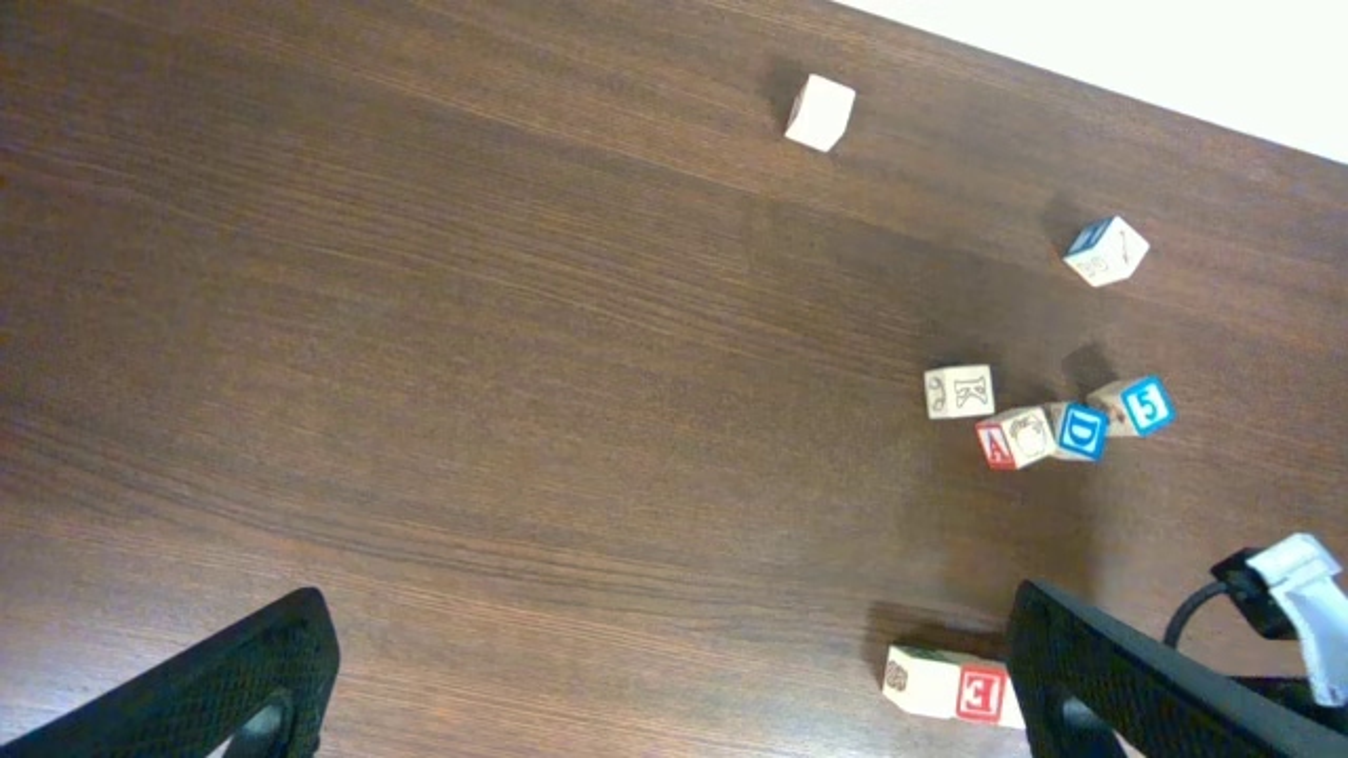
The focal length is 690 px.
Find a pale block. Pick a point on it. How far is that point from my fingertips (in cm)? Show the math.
Where the fingertips would meet: pixel (669, 622), depth ≈ 9.5 cm
Pale block: pixel (957, 386), depth ≈ 41.5 cm
Ahead = object depth - fingertip depth = 41.5 - 9.5 = 32.0 cm
Right of the fingertips ≈ 17.2 cm
Down from the fingertips ≈ -3.0 cm
Distance = sqrt(ahead^2 + right^2 + down^2) = sqrt(32.0^2 + 17.2^2 + (-3.0)^2) = 36.5 cm
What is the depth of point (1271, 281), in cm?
49.4
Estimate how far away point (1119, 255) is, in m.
0.44
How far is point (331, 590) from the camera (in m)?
0.38
